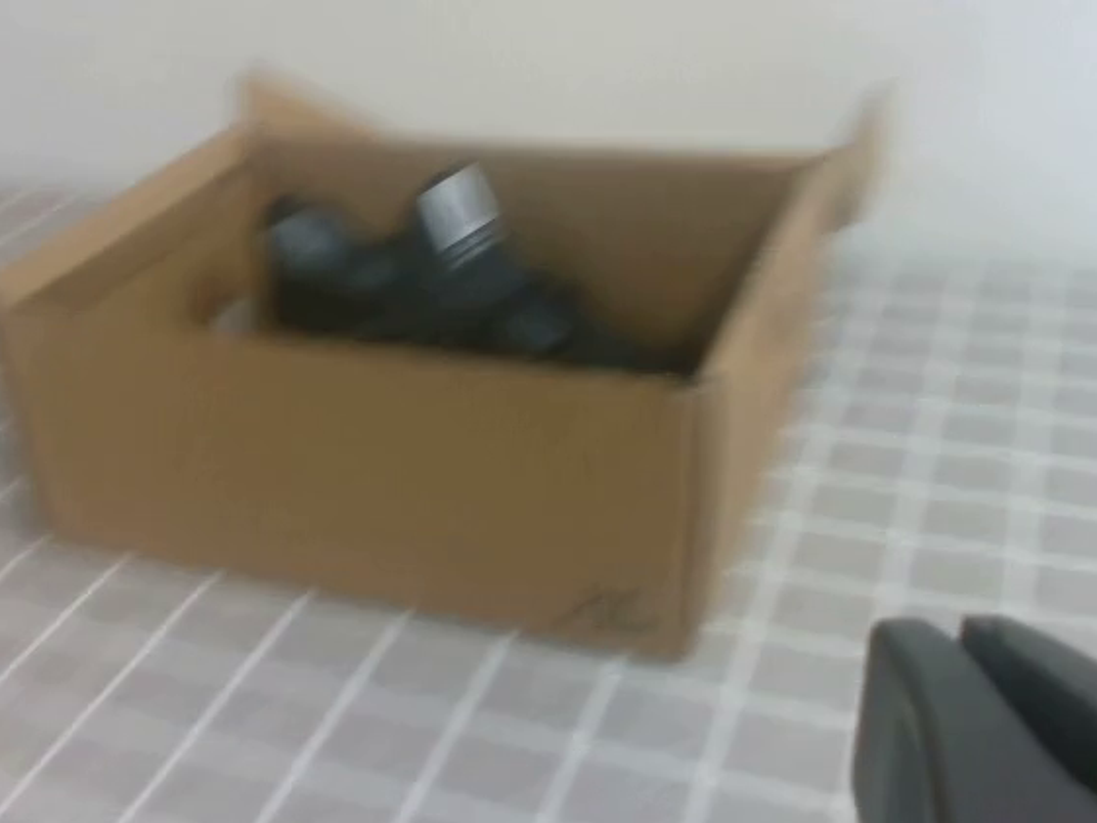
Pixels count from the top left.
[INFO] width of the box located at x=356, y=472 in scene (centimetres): 34.9
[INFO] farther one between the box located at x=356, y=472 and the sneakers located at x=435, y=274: sneakers
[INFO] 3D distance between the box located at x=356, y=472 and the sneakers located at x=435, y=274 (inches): 5.3
